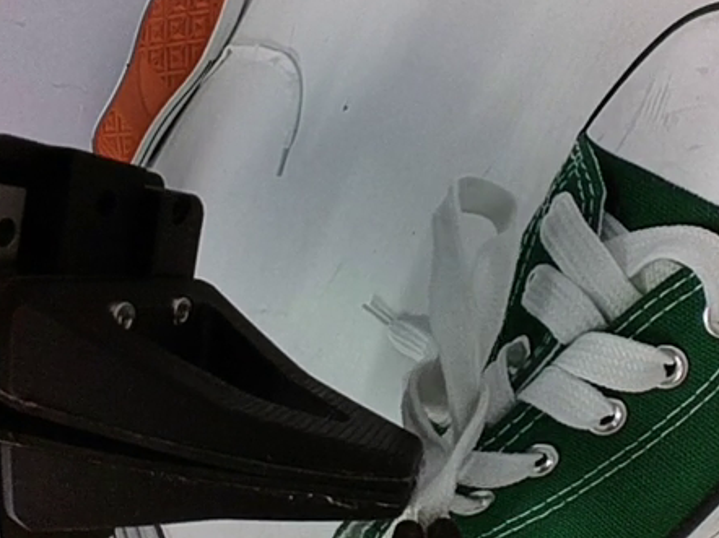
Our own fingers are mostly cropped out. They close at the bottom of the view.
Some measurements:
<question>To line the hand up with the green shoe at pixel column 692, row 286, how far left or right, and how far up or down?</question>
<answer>right by 5.1cm / up by 3.5cm</answer>
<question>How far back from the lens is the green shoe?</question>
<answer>10.6cm</answer>
